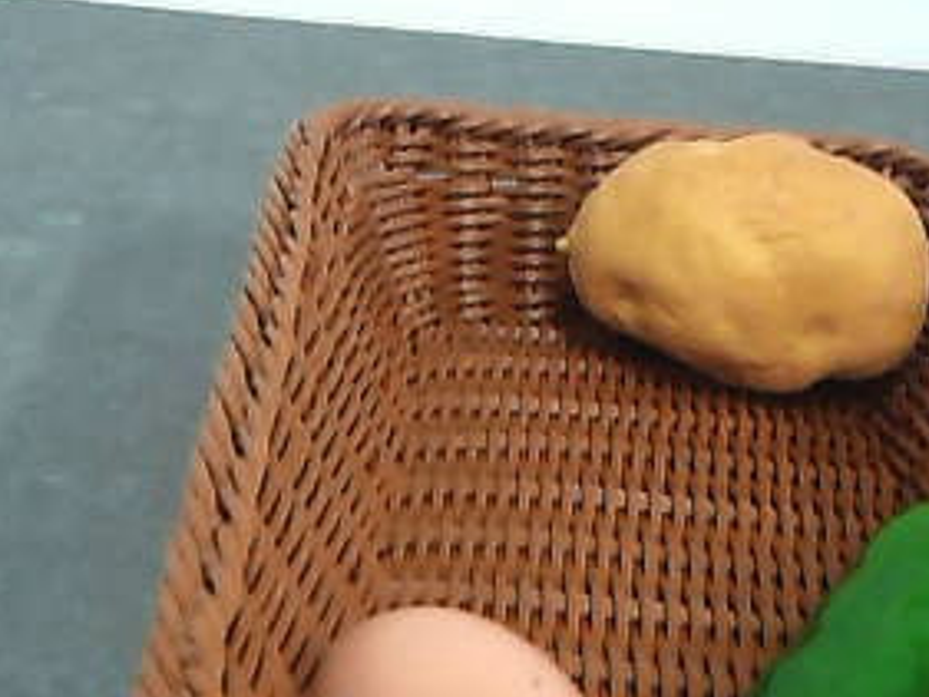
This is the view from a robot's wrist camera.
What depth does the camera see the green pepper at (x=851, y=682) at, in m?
0.271 m
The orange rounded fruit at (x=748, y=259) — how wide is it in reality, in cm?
9.1 cm
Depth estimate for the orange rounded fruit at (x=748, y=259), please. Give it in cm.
37.4 cm
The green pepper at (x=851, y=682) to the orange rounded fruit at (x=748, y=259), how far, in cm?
13.8 cm
